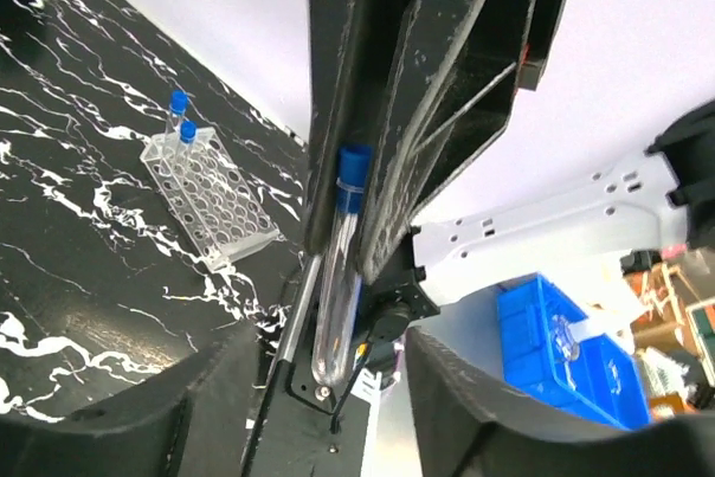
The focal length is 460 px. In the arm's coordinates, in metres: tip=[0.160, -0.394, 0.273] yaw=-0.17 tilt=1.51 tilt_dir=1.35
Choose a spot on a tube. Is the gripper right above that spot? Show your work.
Tube: at (340, 290)
Spot straight below the gripper: (94, 475)
Gap right in the image: about -0.006 m (as if seen from straight overhead; perspective puts the point's pixel right of the landing spot)
Gap up in the image: about 0.009 m
Image right, in the arm's axes = (cos(yaw), sin(yaw)) = (cos(-0.17), sin(-0.17)) = (0.986, -0.169)
Image up, in the arm's axes = (-sin(yaw), cos(yaw)) = (0.169, 0.986)
Move = gap right * image right + gap up * image up = -0.006 * (0.986, -0.169) + 0.009 * (0.169, 0.986) = (-0.004, 0.010) m
Target = tip + move = (0.160, -0.394) + (-0.004, 0.010) = (0.156, -0.384) m
Distance to move = sqrt((-0.004)^2 + 0.010^2) = 0.011 m
Lined up (within 0.02 m)? 0.011 < 0.02, so yes
